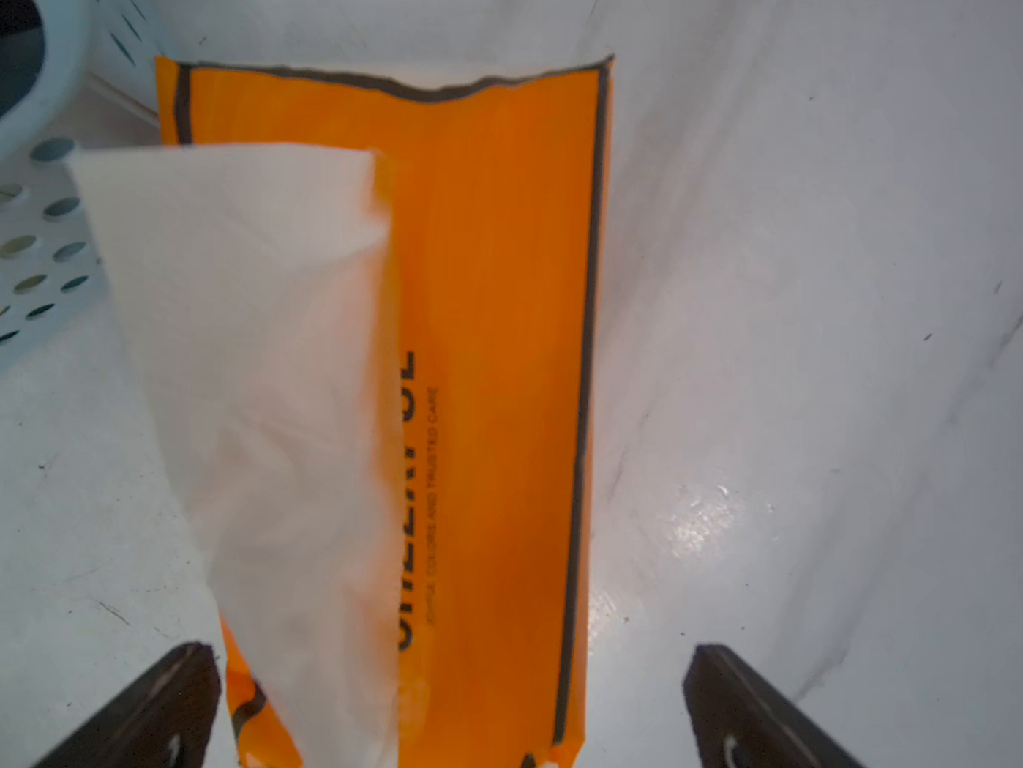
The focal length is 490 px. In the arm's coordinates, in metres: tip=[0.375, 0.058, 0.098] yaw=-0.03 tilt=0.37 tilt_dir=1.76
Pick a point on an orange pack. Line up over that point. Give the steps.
Orange pack: pixel (500, 317)
Going straight down, the gripper lands at: (476, 517)
Error right in the picture ≈ 0.008 m
Error up in the picture ≈ 0.063 m
Picture right, in the arm's axes = (cos(yaw), sin(yaw)) = (cos(-0.03), sin(-0.03)) = (1.000, -0.030)
Picture up, in the arm's axes = (-sin(yaw), cos(yaw)) = (0.030, 1.000)
Move = error right × picture right + error up × picture up = 0.008 × (1.000, -0.030) + 0.063 × (0.030, 1.000) = (0.010, 0.063) m
Goal = tip + move = (0.375, 0.058) + (0.010, 0.063) = (0.385, 0.121) m
Length of the move = √(0.010² + 0.063²) = 0.064 m
Already lined up (within 0.02 m)? 0.064 ≥ 0.02, so no
